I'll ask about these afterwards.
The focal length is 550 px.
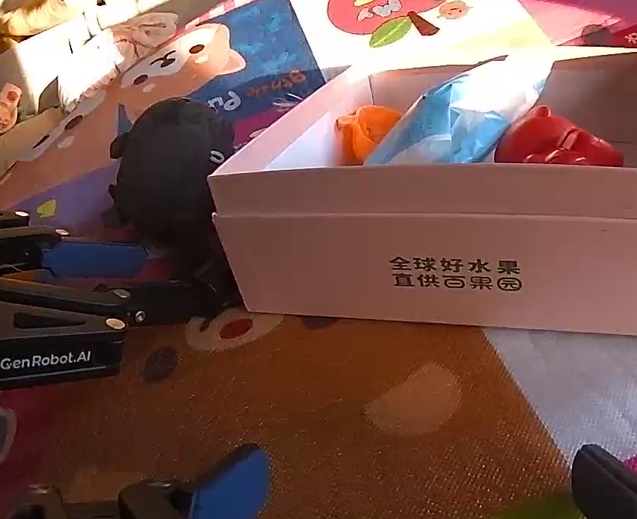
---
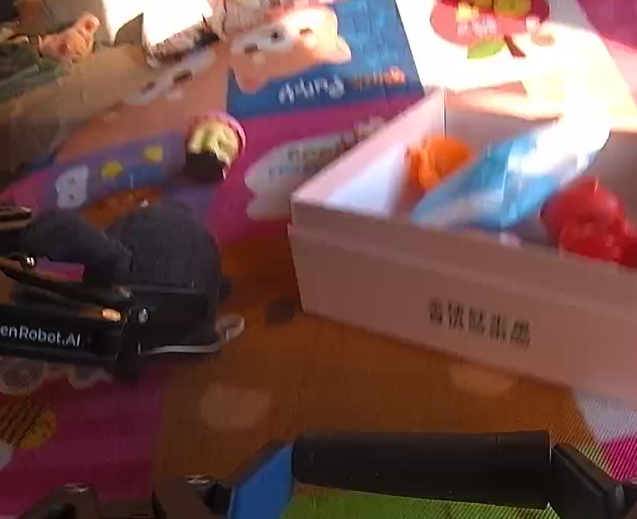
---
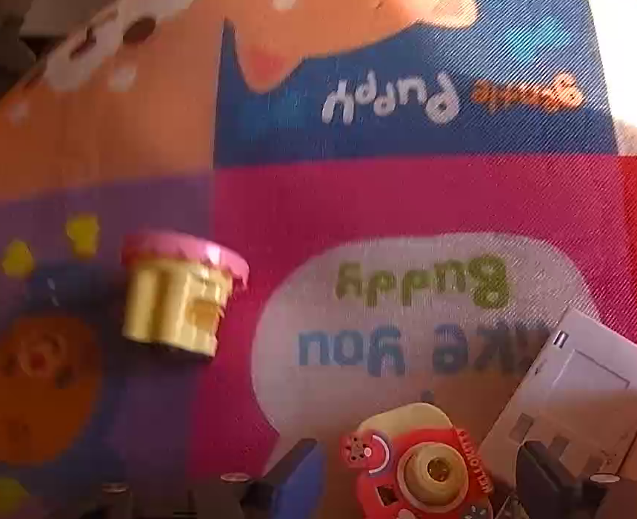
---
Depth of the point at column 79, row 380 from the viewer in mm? 236
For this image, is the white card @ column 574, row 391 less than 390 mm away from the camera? Yes.
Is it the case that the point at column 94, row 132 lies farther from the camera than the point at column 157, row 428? Yes.
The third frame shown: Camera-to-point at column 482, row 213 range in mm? 240
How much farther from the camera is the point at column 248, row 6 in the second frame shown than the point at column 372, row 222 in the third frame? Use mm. 984
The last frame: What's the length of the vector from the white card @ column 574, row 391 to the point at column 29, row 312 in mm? 261
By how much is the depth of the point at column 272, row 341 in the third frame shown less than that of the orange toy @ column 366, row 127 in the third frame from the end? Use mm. 85
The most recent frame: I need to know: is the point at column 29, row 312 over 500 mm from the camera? No.
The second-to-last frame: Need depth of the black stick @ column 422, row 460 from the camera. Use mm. 124
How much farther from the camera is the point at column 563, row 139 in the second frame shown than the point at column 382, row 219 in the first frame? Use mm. 110
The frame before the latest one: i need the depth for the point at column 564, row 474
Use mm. 107
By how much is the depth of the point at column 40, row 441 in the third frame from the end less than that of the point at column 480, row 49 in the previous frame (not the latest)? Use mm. 310
